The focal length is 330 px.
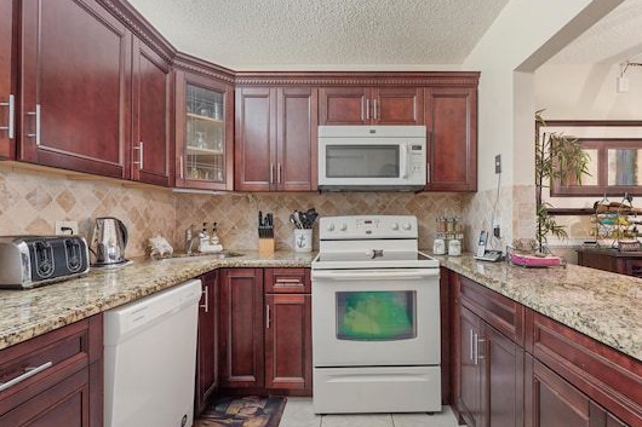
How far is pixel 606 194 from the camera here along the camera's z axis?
9.01 ft

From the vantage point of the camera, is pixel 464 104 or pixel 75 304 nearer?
pixel 75 304

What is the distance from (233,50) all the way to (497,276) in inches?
95.1

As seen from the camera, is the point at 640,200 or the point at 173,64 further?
the point at 640,200

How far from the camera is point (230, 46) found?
8.40 feet

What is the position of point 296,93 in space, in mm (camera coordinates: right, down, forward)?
(-168, -867, 2440)

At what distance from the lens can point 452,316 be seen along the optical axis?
1.91m

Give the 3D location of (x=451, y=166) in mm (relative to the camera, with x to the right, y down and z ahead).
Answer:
(963, -346, 2378)

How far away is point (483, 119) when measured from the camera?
2.25 metres

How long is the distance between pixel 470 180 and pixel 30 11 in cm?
243

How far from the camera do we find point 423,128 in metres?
2.26

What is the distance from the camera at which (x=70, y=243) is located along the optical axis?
4.69 feet

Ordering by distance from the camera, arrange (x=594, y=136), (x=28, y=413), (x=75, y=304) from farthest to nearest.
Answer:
(x=594, y=136) > (x=75, y=304) > (x=28, y=413)

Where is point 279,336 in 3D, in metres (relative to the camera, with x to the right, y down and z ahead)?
(-0.25, 0.78, 2.11)

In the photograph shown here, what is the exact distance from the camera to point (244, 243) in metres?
2.81

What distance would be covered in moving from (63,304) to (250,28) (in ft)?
6.46

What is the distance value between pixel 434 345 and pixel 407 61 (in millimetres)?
2133

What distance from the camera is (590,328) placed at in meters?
0.78

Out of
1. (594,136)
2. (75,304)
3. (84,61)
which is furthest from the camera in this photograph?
(594,136)

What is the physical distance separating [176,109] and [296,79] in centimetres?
83

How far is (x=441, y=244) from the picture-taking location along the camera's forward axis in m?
2.31

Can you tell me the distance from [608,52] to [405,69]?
1.73 metres

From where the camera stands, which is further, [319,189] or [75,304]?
[319,189]
